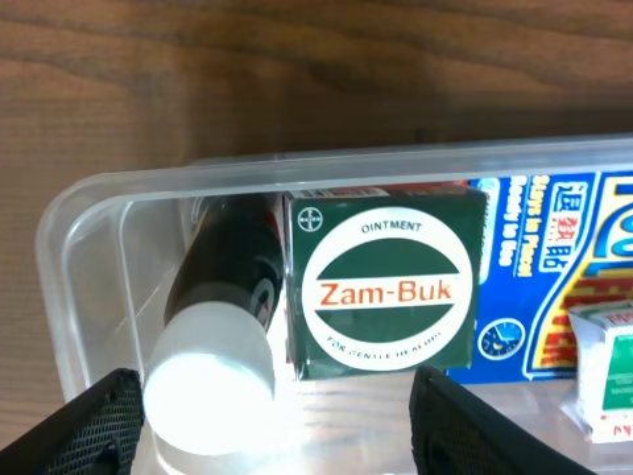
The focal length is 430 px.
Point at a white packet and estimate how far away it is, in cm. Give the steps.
Position in the image: (632, 376)
Edge pixels: (627, 301), (627, 440)
Apparent size = 440 − 301 = 139 px
Actual size ≈ 5.5 cm
Depth = focal length × actual size / apparent size = 430 × 5.5 / 139 = 17.0 cm
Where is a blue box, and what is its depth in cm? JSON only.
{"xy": [579, 264], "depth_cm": 17.5}
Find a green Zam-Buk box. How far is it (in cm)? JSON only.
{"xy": [388, 280], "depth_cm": 14.0}
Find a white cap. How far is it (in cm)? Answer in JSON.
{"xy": [210, 388], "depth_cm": 8.7}
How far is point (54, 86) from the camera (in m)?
0.19
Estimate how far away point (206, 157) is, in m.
0.20
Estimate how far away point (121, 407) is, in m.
0.09
